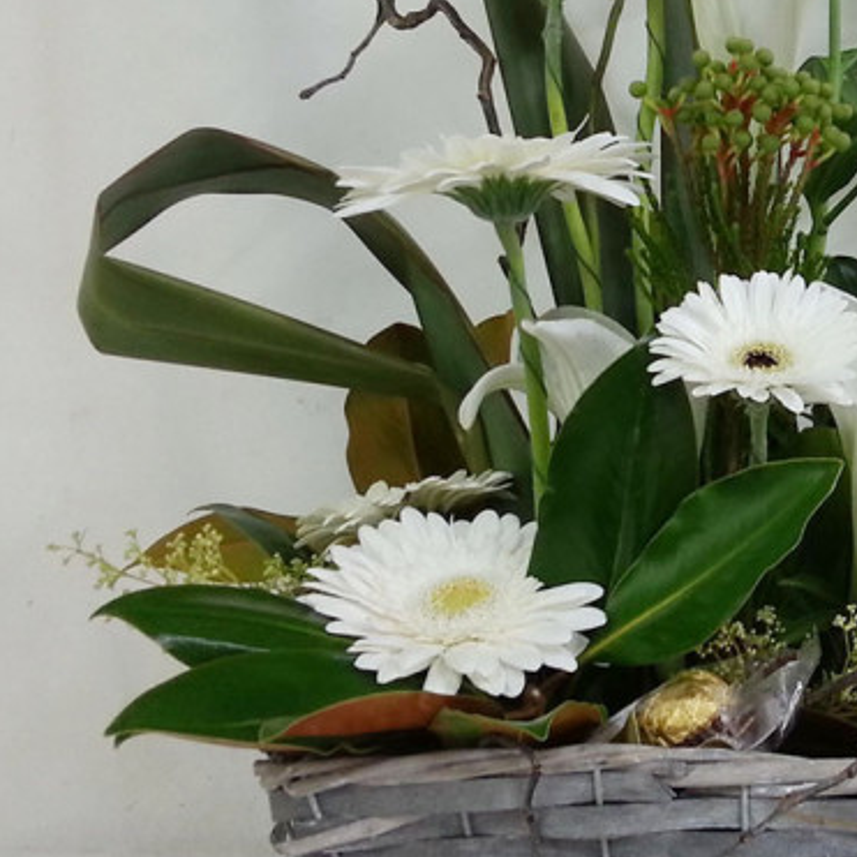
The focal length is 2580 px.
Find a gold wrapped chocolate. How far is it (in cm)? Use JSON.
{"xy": [682, 710], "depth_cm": 81.1}
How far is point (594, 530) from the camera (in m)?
0.839
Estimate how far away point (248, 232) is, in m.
1.166
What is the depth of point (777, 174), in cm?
87.3
